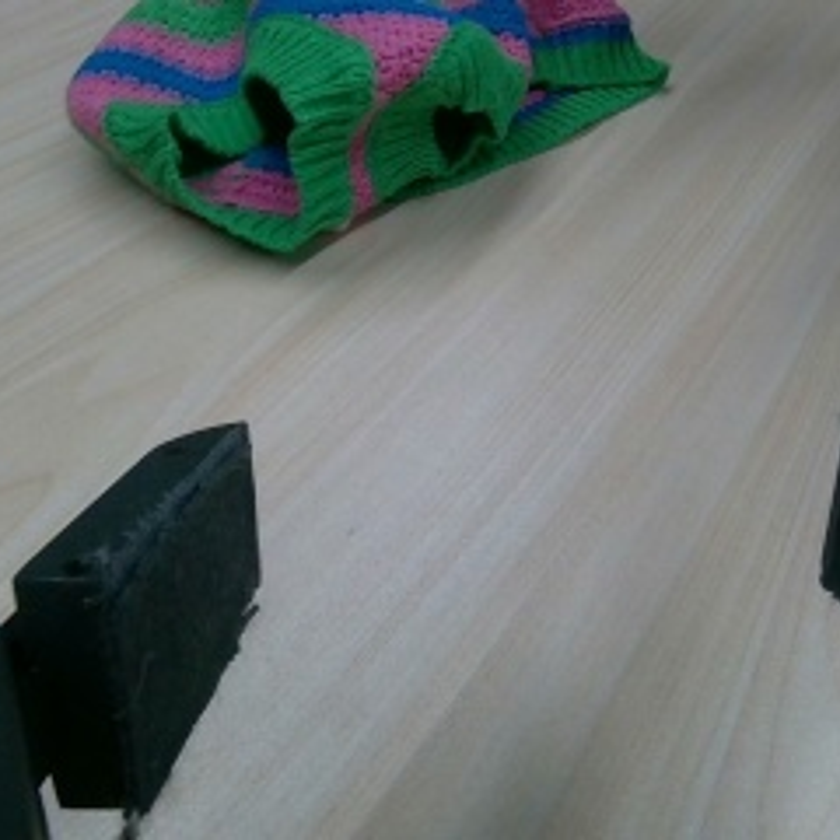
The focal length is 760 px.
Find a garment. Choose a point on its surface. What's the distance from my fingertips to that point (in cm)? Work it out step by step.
Where the fingertips would meet: pixel (544, 463), depth ≈ 11.2 cm
Garment: pixel (421, 96), depth ≈ 21.6 cm
Ahead = object depth - fingertip depth = 21.6 - 11.2 = 10.4 cm
Right of the fingertips ≈ -2.5 cm
Down from the fingertips ≈ -9.9 cm
Straight-line distance = sqrt(ahead^2 + right^2 + down^2) = sqrt(10.4^2 + (-2.5)^2 + (-9.9)^2) = 14.6 cm
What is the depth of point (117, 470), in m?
0.18
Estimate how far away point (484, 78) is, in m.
0.22
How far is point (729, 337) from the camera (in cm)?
21.2
